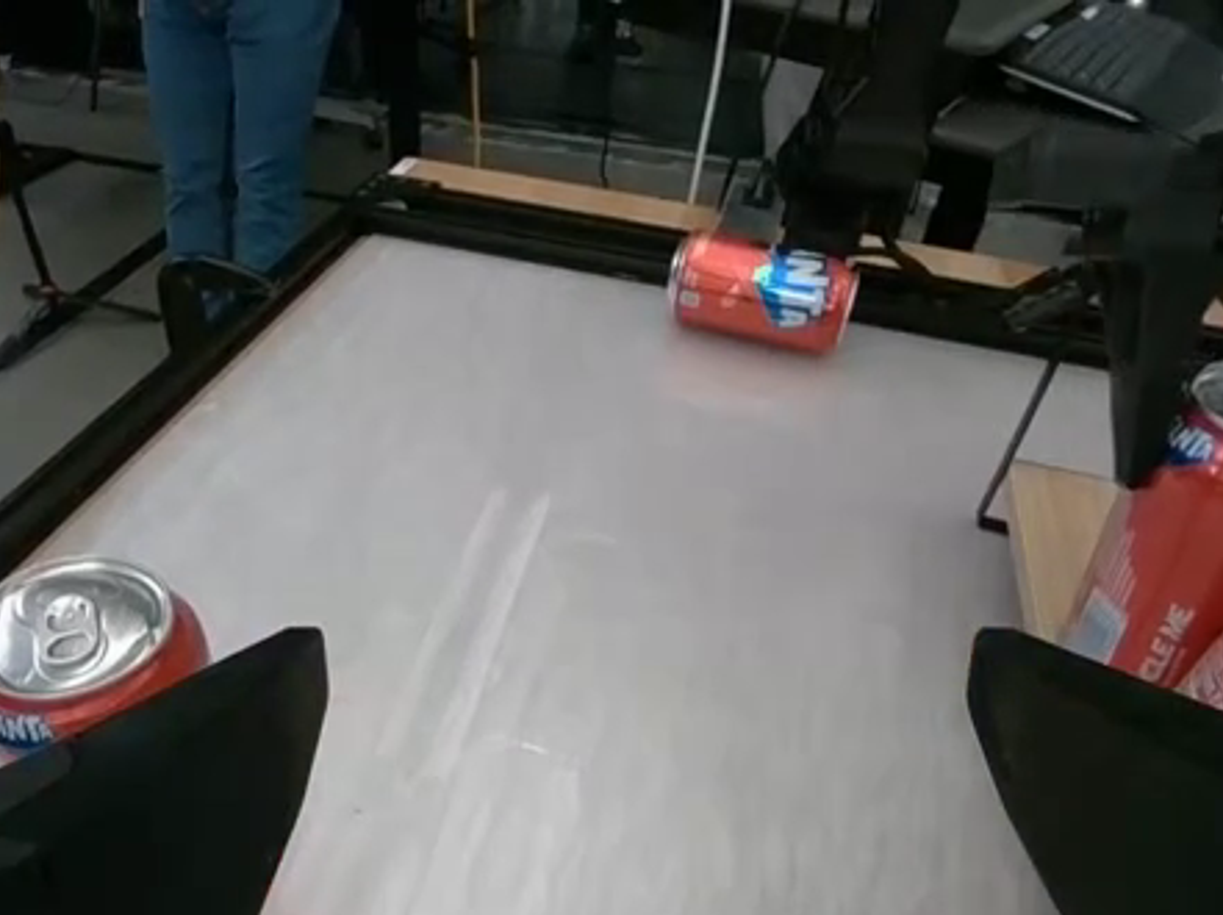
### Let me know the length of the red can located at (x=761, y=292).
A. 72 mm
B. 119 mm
B

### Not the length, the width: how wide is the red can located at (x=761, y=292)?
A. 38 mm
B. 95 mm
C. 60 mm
C

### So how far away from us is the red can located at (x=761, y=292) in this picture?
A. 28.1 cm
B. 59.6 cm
B

